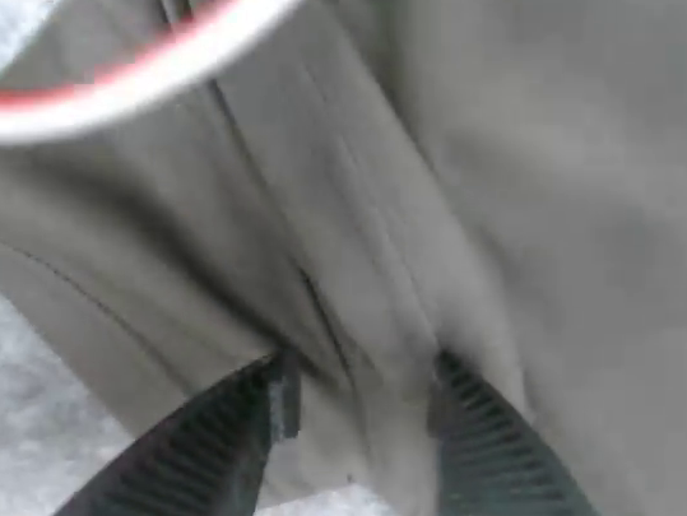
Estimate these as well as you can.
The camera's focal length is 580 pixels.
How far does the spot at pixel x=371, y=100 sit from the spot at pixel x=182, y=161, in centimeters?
About 5.3 cm.

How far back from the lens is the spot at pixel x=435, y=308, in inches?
It's about 5.9 in away.

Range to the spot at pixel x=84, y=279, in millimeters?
About 142 mm.

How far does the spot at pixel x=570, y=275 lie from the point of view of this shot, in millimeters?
Depth: 148 mm.

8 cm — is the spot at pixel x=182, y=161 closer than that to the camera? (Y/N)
N

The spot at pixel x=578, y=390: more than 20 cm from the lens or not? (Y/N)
N

